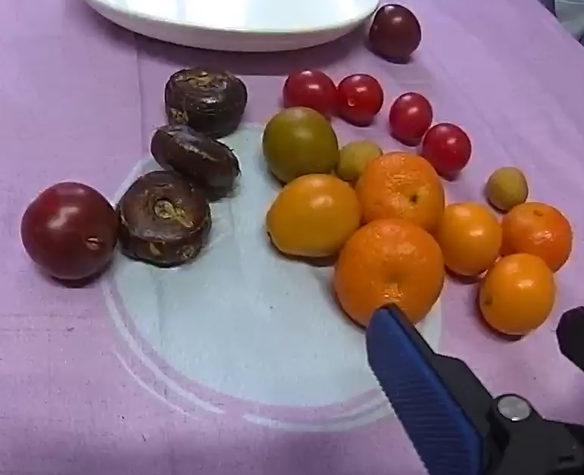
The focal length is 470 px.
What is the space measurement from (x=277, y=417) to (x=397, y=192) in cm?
10.7

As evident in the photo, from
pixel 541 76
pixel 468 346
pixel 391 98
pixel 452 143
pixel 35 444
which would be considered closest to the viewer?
pixel 35 444

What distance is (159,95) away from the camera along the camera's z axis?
0.844 feet

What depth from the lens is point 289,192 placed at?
0.20 metres

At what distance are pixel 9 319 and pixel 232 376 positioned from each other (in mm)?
93

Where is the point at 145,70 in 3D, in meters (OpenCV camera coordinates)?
(-0.089, -0.105, 0.268)

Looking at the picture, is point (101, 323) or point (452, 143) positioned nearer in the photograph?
point (101, 323)

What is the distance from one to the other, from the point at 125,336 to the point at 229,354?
41 millimetres

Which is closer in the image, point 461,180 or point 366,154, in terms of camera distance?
point 366,154

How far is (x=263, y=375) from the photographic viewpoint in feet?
0.58

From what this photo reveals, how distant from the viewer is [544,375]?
0.20 metres

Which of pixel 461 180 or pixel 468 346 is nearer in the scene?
pixel 468 346

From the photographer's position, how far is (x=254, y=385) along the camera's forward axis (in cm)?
17.3

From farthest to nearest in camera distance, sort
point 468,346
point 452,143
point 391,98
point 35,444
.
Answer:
point 391,98
point 452,143
point 468,346
point 35,444

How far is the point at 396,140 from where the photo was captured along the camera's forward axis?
27.9 cm

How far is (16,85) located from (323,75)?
0.19 m

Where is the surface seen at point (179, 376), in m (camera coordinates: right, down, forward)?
(-0.040, 0.054, 0.168)

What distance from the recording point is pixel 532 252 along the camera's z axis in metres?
0.22

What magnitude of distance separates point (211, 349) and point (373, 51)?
0.27 metres

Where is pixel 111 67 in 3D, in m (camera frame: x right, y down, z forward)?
(-0.111, -0.107, 0.264)

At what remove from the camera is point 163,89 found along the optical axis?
0.856 ft

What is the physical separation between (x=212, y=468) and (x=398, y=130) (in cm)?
20.9

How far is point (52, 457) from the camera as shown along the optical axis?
0.14 metres
